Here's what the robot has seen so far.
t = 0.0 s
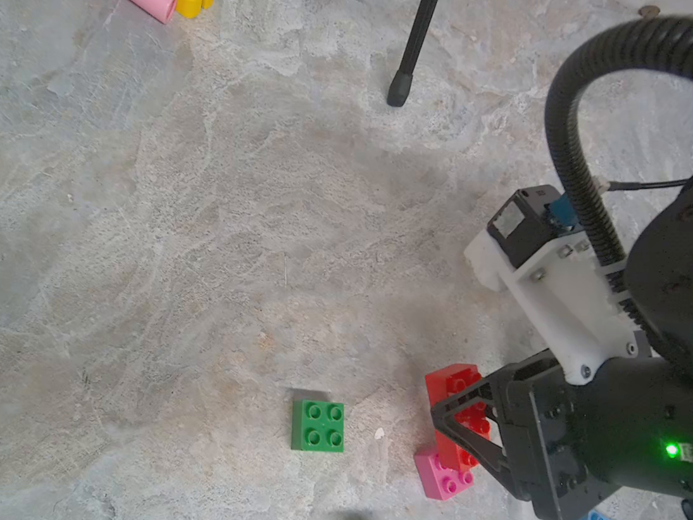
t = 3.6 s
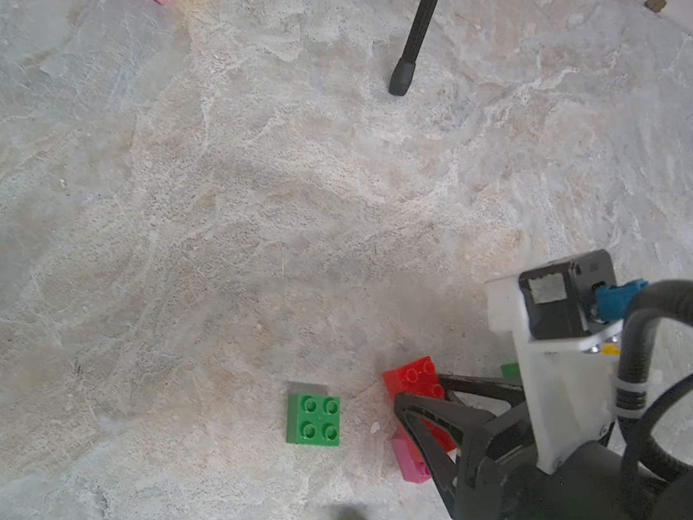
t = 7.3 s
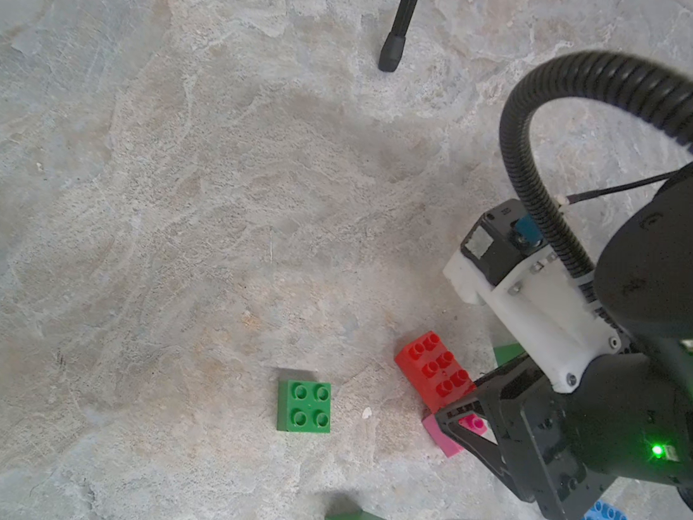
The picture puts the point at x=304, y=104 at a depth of 13.8 inches.
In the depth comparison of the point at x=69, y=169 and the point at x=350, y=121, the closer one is the point at x=69, y=169.
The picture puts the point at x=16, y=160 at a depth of 9.5 inches.
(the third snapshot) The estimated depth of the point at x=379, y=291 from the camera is 13.3 inches.
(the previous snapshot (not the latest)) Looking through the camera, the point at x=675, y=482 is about 5.5 inches away.
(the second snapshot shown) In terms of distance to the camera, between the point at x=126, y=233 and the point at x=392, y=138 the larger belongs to the point at x=392, y=138.
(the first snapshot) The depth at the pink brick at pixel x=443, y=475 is 12.0 inches.
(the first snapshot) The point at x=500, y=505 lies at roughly 13.3 inches from the camera.
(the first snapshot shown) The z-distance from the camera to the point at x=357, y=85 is 16.0 inches.
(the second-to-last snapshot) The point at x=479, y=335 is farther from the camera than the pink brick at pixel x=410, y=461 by 3.3 inches.
